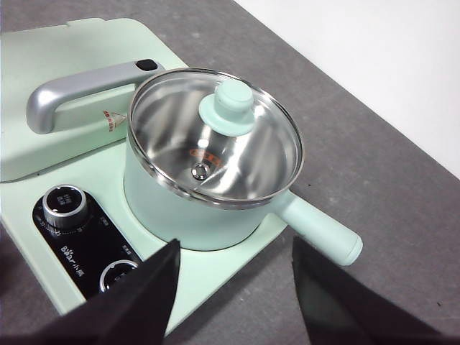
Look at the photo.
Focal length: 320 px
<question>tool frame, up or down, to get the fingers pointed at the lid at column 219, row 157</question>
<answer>down</answer>
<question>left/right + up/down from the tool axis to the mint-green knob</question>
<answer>left 0.8 centimeters and up 2.3 centimeters</answer>
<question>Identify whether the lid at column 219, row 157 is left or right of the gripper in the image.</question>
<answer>left</answer>
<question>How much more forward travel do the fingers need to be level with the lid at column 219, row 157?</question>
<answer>19.8 centimeters</answer>
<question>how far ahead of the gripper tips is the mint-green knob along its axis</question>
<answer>15.5 centimeters</answer>
